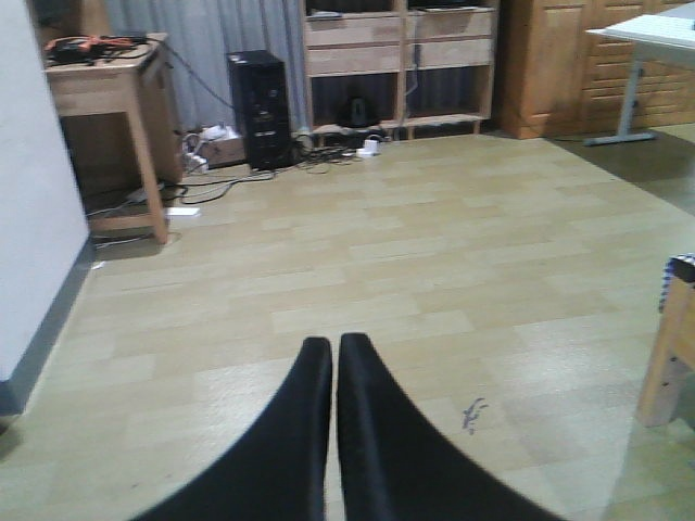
Where along the depth axis is the surface at [130, 477], counting from the camera? No need to be exact.
It's about 120 centimeters away.
whats closer to the camera the surface at [288, 240] or the surface at [606, 343]
Looks like the surface at [606, 343].
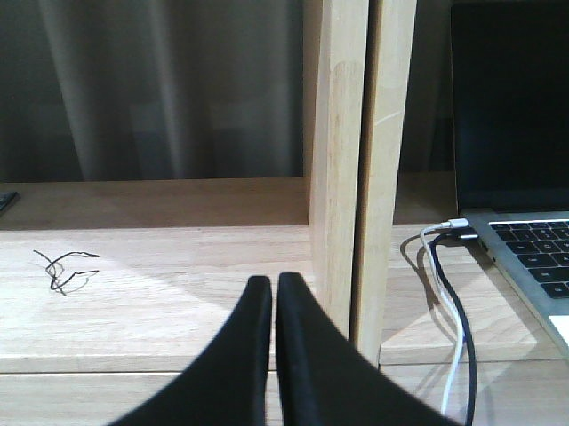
Where along the depth axis is the surface at [55, 385], counting from the camera? No need to be exact.
It's about 33 centimeters away.
whats closer to the camera the surface at [55, 137] or the surface at [192, 410]
Looks like the surface at [192, 410].
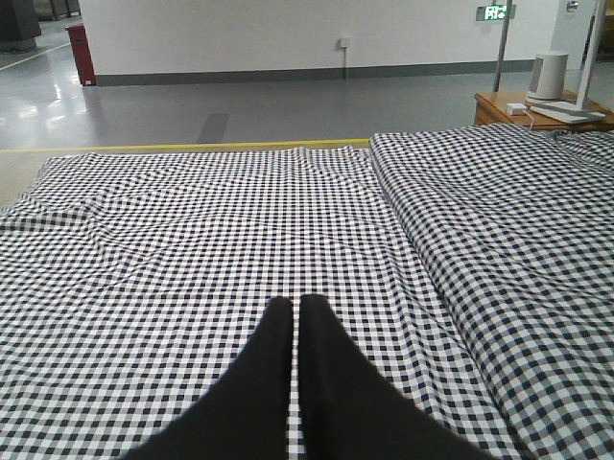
Where along the depth axis is the surface at [213, 249], counting from the camera? No need to be exact.
It's about 100 centimeters away.
whats closer to the camera the surface at [549, 155] or the surface at [127, 134]
Looks like the surface at [549, 155].
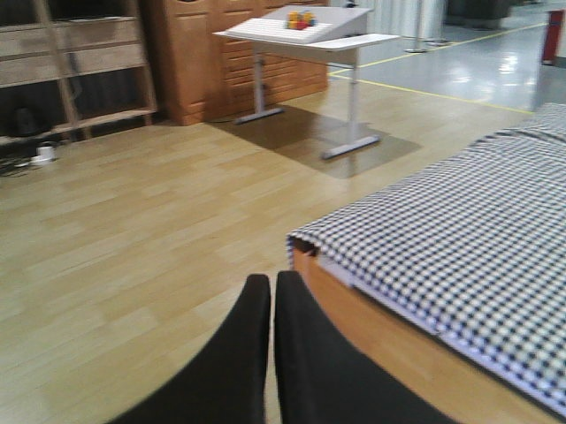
Where along the depth axis is the surface at [169, 229], counting from the camera? No need to be exact.
It's about 202 centimeters away.
whats closer to the camera the surface at [159, 193] or the surface at [320, 263]
Looks like the surface at [320, 263].
